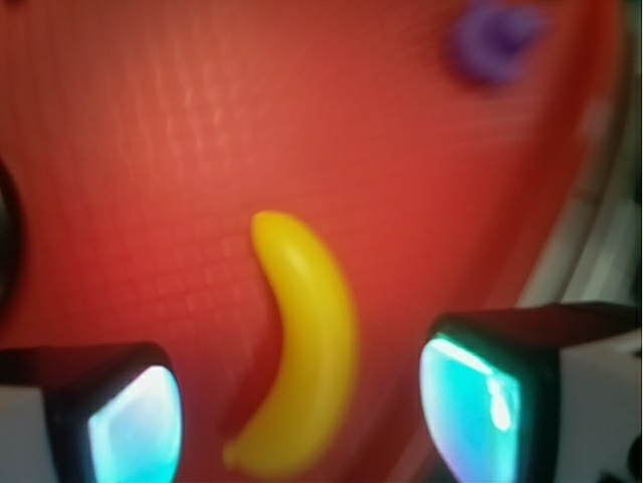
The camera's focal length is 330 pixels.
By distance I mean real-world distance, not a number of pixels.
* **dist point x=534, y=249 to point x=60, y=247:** 7.2 inches
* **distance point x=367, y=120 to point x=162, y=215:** 3.2 inches
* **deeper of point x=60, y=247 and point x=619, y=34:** point x=619, y=34
